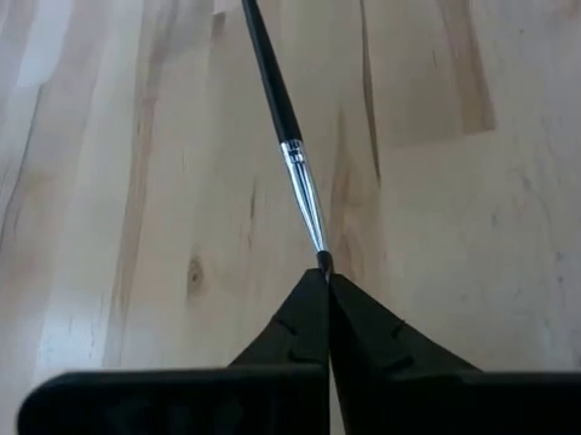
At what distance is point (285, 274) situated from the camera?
0.155m

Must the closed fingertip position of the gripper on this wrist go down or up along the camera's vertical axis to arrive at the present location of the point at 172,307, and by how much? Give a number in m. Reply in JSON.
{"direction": "down", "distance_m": 0.020}

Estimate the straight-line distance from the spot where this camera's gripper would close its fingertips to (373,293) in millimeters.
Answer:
36

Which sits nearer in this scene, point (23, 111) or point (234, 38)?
point (234, 38)

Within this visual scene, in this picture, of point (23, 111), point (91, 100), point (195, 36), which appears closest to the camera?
point (195, 36)

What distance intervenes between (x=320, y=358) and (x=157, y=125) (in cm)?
18.6

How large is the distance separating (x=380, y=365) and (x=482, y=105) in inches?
4.80

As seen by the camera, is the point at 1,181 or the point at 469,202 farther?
the point at 1,181

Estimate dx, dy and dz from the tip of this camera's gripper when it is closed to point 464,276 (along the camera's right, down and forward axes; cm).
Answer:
(4.6, -0.1, 2.0)

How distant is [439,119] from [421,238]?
0.049m

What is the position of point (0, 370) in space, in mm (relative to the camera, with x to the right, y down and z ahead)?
(-150, 79, 202)

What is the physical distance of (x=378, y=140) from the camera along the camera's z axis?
0.158 meters

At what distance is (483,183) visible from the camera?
0.448ft

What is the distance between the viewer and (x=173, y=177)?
198 millimetres

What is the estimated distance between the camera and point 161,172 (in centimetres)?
20.2

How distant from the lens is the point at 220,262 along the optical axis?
0.169 meters

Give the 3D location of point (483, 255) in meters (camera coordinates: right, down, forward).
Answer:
(0.064, 0.013, 0.129)

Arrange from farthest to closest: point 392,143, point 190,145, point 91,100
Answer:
point 91,100 → point 190,145 → point 392,143

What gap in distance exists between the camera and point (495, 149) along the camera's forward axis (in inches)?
5.45

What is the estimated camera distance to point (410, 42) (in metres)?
0.168

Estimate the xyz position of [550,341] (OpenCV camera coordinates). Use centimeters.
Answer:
(7.7, 3.7, 11.4)

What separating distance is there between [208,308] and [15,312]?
12.6 centimetres

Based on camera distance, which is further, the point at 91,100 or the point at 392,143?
the point at 91,100

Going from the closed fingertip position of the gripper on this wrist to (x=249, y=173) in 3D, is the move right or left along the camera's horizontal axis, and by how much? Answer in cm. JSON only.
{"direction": "left", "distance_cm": 3.0}

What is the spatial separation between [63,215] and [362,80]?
0.583 ft

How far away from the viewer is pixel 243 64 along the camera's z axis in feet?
0.669
